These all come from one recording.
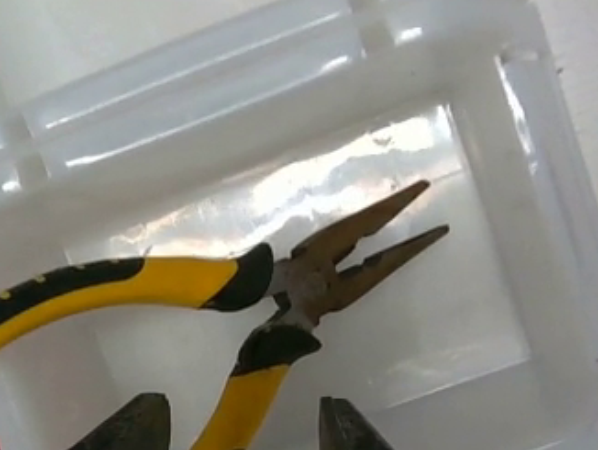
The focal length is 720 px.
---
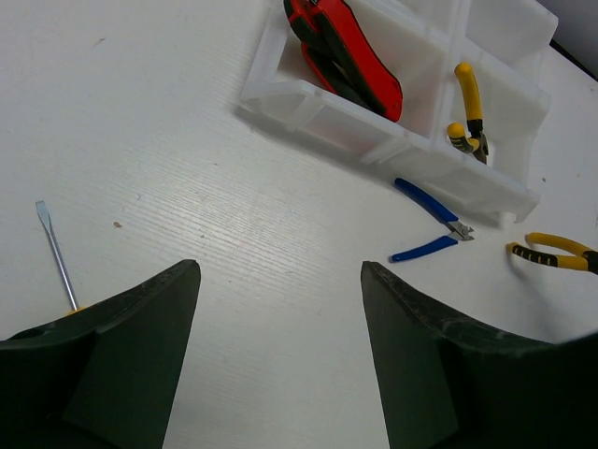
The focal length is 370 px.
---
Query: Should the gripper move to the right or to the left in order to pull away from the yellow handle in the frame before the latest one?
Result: Right.
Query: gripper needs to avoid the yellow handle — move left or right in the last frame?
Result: Left.
